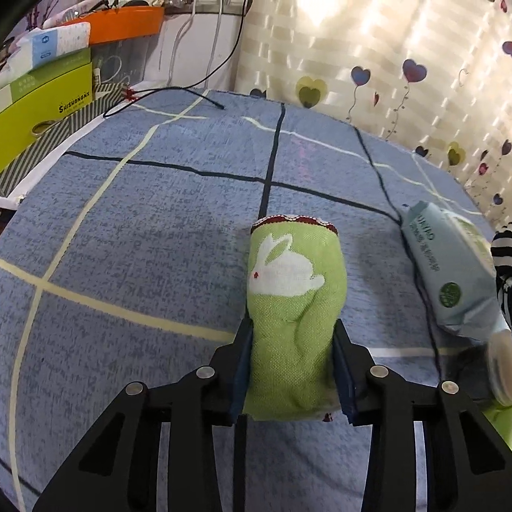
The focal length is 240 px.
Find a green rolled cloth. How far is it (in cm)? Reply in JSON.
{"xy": [295, 303], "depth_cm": 11.3}
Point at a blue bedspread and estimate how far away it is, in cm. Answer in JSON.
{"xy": [141, 244], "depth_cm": 15.6}
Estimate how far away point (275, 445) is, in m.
0.109
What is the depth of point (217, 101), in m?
0.352
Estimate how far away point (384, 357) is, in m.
0.163
